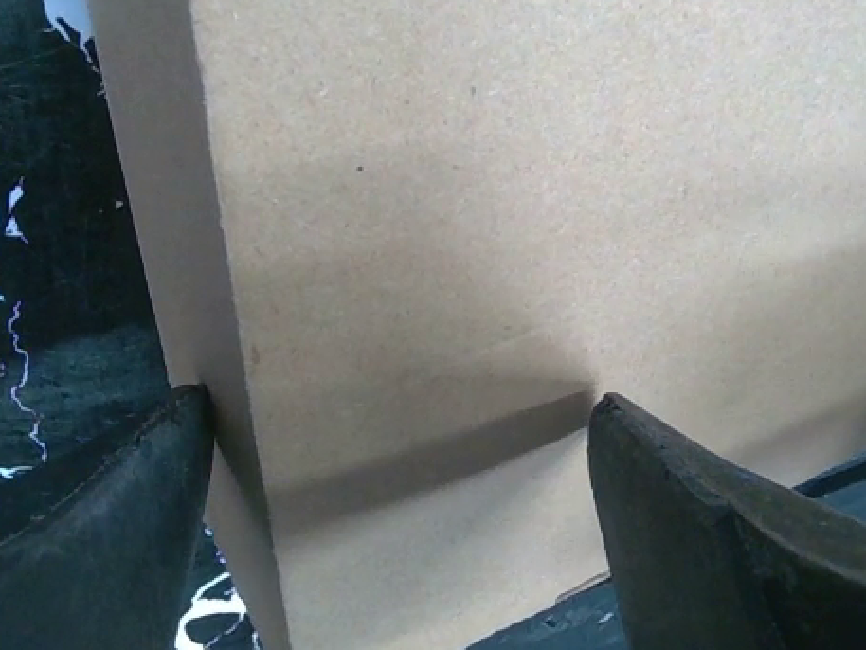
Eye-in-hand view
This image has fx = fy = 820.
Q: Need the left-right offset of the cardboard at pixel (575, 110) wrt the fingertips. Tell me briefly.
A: Approximately 26 mm right.
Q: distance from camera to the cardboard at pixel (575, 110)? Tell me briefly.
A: 119 mm or so.
